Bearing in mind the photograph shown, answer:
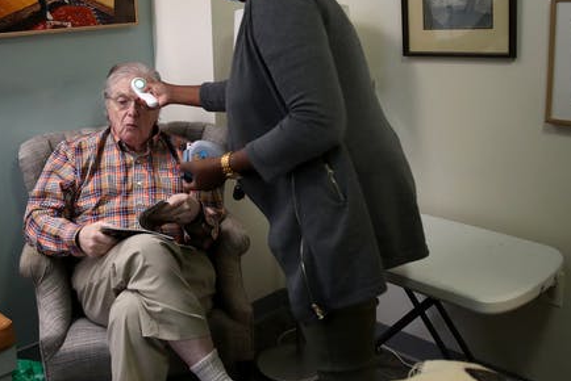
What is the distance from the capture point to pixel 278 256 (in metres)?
1.47

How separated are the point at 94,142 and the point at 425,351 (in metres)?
1.44

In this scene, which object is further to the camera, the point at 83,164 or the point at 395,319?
the point at 395,319

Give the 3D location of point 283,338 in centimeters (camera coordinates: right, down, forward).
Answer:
(-1, 59, 274)

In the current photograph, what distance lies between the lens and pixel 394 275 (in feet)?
6.41

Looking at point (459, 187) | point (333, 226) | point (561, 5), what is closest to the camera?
point (333, 226)

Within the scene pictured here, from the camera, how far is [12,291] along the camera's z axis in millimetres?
2515

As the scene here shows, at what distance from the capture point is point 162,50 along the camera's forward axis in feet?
9.09

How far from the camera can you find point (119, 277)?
197 cm

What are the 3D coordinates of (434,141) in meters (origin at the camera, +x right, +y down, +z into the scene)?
(0.53, -0.18, 2.43)

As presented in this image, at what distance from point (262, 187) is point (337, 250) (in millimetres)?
230

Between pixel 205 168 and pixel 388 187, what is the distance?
0.40 m

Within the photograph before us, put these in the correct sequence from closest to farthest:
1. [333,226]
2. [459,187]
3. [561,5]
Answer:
1. [333,226]
2. [561,5]
3. [459,187]

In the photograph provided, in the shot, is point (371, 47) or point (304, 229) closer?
point (304, 229)

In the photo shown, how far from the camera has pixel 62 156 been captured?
2.18 m

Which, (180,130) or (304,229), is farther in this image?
(180,130)

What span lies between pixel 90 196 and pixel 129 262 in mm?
317

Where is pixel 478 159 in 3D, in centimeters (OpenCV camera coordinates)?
(65, -11, 234)

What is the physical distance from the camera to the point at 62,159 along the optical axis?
217 centimetres

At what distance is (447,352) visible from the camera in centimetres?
240

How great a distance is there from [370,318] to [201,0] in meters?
1.51

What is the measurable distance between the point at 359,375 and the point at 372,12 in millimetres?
1432

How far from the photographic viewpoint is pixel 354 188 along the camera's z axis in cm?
139
